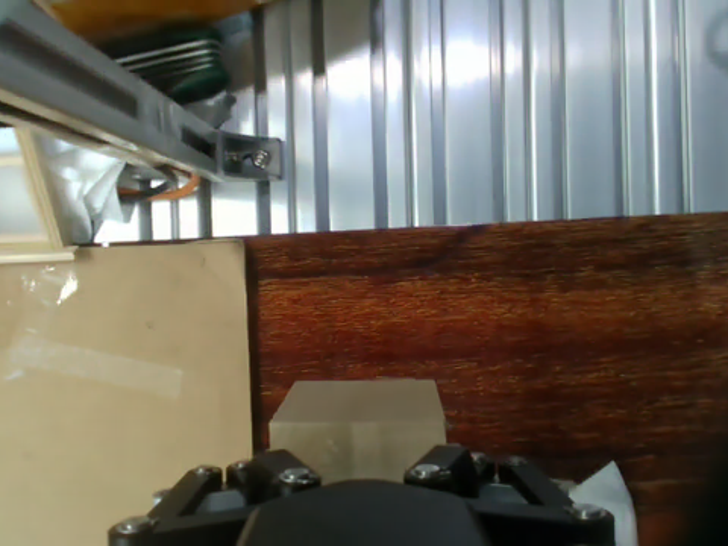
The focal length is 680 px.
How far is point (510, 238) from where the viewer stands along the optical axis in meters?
0.453

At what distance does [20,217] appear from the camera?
1.478 ft

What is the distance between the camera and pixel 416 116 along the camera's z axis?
456 millimetres

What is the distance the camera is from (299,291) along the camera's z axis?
46.0cm

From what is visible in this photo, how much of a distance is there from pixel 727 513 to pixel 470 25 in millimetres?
363

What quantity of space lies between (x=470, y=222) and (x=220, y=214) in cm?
16.8

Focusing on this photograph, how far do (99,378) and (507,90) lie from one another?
0.332 metres

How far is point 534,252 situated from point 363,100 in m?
0.153

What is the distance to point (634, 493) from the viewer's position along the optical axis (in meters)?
0.453

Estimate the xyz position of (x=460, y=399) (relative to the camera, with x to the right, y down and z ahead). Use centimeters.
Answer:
(6.4, 8.4, 45.6)

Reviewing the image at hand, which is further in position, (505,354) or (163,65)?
(505,354)

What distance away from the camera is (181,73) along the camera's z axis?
0.426m

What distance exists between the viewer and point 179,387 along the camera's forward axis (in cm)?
45.9

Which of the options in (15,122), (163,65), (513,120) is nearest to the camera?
(15,122)

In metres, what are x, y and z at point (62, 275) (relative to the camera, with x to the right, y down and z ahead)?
(-0.201, 0.001, 0.463)

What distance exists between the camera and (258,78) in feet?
1.508

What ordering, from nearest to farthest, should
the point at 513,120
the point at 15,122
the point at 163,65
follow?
1. the point at 15,122
2. the point at 163,65
3. the point at 513,120

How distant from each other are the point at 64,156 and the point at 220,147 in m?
0.101

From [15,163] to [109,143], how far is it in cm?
16.7

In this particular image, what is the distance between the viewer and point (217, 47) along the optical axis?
0.433 meters

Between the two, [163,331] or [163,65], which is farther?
[163,331]

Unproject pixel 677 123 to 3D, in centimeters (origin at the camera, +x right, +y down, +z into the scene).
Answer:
(20.6, -9.8, 44.9)
